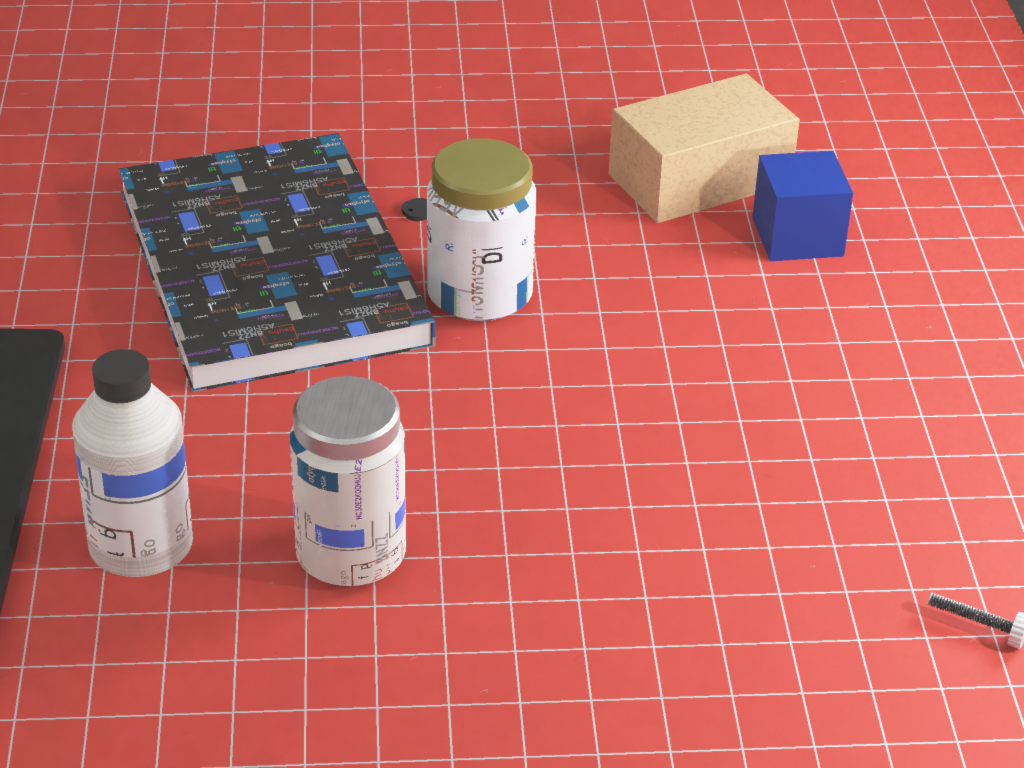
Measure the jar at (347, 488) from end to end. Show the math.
True size ≈ 11.7 cm
Edges: (346, 376), (349, 585)
Apparent size = √((349 − 346)² + (585 − 376)²) = 209 px
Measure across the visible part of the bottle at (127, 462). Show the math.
True size ≈ 5.8 cm
Edges: (77, 469), (184, 456)
Apparent size = √((184 − 77)² + (469 − 456)²) = 108 px
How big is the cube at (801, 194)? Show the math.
True size ≈ 7.2 cm
Edges: (799, 152), (805, 258)
Apparent size = √((805 − 799)² + (258 − 152)²) = 106 px
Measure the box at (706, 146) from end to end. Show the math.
True size ≈ 13.5 cm
Edges: (609, 173), (798, 122)
Apparent size = √((798 − 609)² + (173 − 122)²) = 196 px
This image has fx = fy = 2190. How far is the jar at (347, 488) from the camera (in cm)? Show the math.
Distance = focal length × true size / apparent size = 2190 × 11.7 / 209 = 122.6 cm
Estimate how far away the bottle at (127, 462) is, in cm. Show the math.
Distance = focal length × true size / apparent size = 2190 × 5.8 / 108 = 117.6 cm
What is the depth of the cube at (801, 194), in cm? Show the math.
Distance = focal length × true size / apparent size = 2190 × 7.2 / 106 = 148.8 cm
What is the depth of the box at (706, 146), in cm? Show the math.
Distance = focal length × true size / apparent size = 2190 × 13.5 / 196 = 150.8 cm
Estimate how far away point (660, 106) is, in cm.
151.2
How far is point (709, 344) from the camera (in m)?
1.395
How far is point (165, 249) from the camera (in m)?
1.428
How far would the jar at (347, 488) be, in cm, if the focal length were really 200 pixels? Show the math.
Distance = focal length × true size / apparent size = 200 × 11.7 / 209 = 11.2 cm
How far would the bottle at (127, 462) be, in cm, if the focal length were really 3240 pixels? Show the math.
Distance = focal length × true size / apparent size = 3240 × 5.8 / 108 = 174.0 cm
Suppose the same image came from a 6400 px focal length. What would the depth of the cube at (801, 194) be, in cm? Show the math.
Distance = focal length × true size / apparent size = 6400 × 7.2 / 106 = 434.7 cm
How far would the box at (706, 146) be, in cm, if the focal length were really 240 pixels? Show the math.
Distance = focal length × true size / apparent size = 240 × 13.5 / 196 = 16.5 cm
